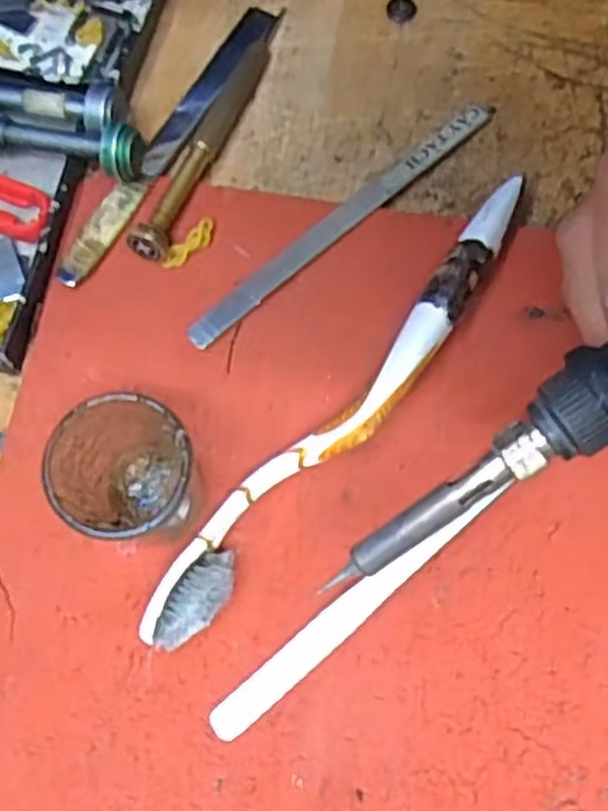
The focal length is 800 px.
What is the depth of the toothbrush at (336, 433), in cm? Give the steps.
Edges: (518, 204), (140, 639)
Physical size across the line of sight ~ 17.3 cm
Apparent size = sqrt((518 - 140)**2 + (639 - 204)**2) = 576 px
Depth = focal length * physical size / apparent size = 800 * 17.3 / 576 = 24.0 cm
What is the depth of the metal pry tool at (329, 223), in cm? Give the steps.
Edges: (189, 341), (485, 107)
Physical size across the line of sight ~ 12.5 cm
Apparent size = sqrt((485 - 189)**2 + (341 - 107)**2) = 377 px
Depth = focal length * physical size / apparent size = 800 * 12.5 / 377 = 26.5 cm
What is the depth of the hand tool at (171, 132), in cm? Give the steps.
Edges: (282, 12), (72, 288)
Physical size across the line of sight ~ 11.9 cm
Apparent size = sqrt((282 - 72)**2 + (288 - 12)**2) = 347 px
Depth = focal length * physical size / apparent size = 800 * 11.9 / 347 = 27.4 cm
